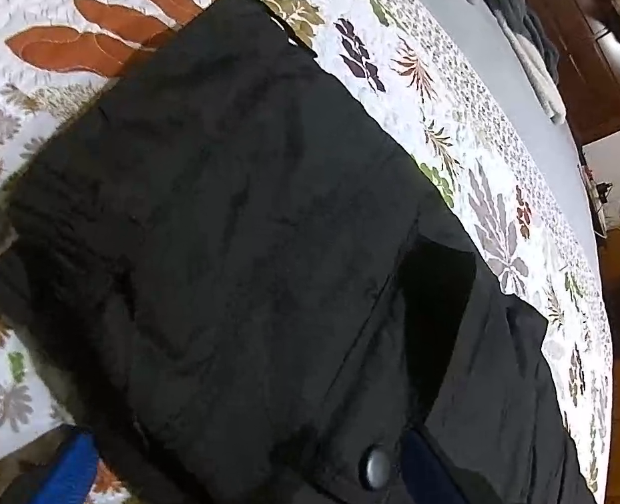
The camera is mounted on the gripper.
Query: Quick one: depth of the spot at 17,310? I need it in cm.
Result: Roughly 8.8 cm.
Query: How long would a straight line from the spot at 298,47 to the spot at 244,139 be? I need it in cm.
Result: Roughly 6.4 cm.
Query: Report the depth value at the spot at 416,417. I need it in cm.
Result: Roughly 15.5 cm.
Query: How far from the camera would you say the spot at 174,288 is? I need it in cm.
Result: Roughly 9.4 cm.
Query: Answer this for the image: the spot at 368,283 closer to the camera than the spot at 91,286?
Result: No.
Query: whats closer to the camera the spot at 244,139 or the spot at 298,47
Result: The spot at 244,139.
Query: What is the true 3D distance from the spot at 17,310 to the spot at 91,286? I need it in cm.
Result: Roughly 3.0 cm.
Query: What's the 3D distance the spot at 174,288 to the spot at 416,417? I need it in cm.
Result: Roughly 11.4 cm.
